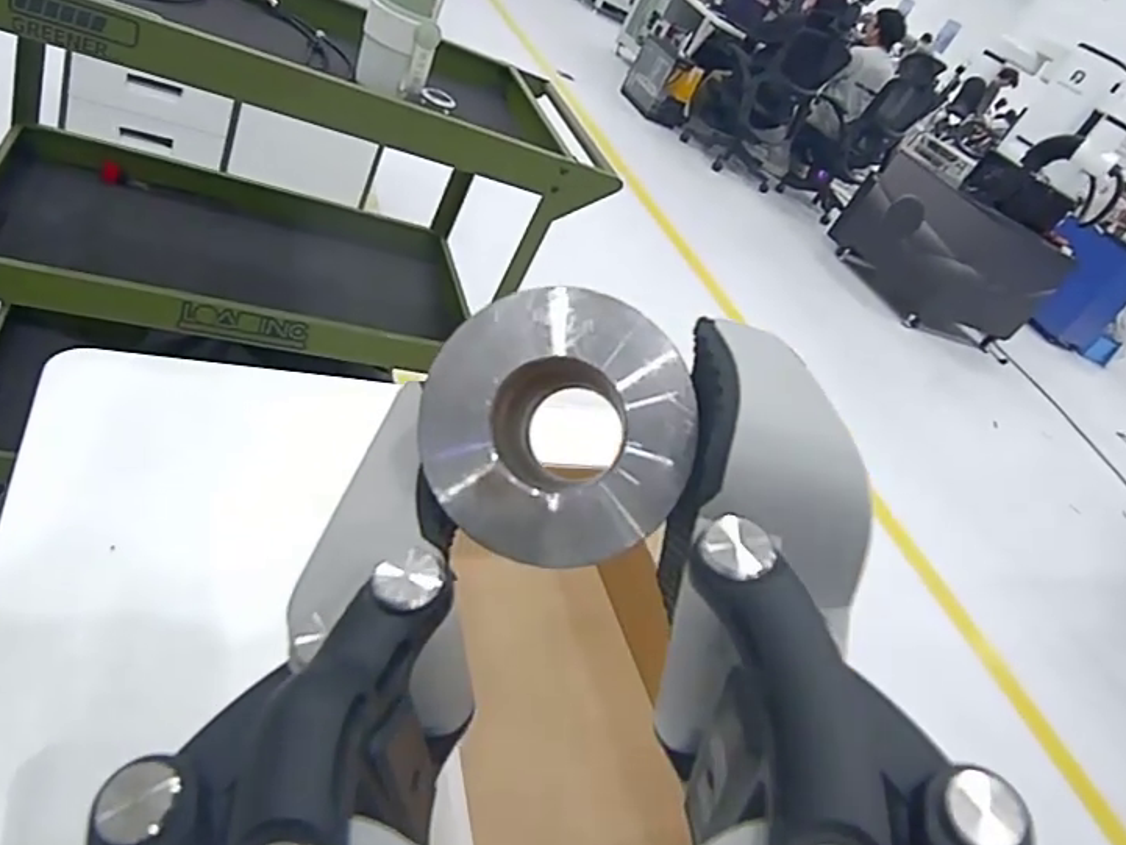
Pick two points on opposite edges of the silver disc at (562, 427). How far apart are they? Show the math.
Actual size ~ 3.9 cm
Edges: (419, 427), (697, 427)
Size in pixels = 697 - 419 = 278 px
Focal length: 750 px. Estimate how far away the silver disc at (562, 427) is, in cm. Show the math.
Depth = focal length * actual size / size in pixels = 750 * 3.9 / 278 = 10.5 cm
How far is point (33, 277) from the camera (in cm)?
82.3
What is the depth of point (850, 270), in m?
4.067
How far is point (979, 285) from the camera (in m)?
3.826
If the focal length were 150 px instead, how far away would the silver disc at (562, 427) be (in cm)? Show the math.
Depth = focal length * actual size / size in pixels = 150 * 3.9 / 278 = 2.1 cm
